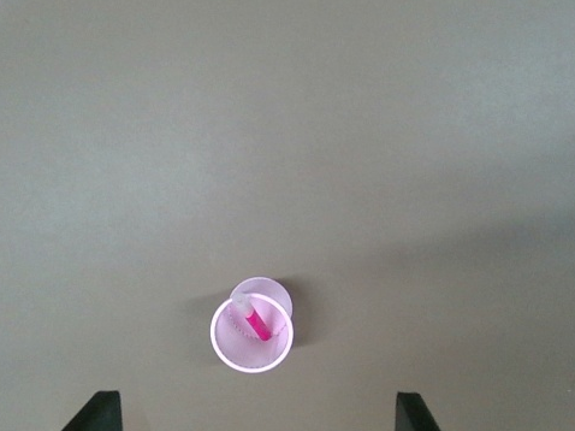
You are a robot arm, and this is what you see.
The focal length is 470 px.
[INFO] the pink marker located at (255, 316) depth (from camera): 0.52 meters
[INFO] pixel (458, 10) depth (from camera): 0.56 meters
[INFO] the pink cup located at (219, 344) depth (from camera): 0.51 meters
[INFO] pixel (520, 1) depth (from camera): 0.56 meters
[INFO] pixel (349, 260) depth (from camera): 0.59 meters
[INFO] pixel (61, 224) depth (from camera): 0.60 meters
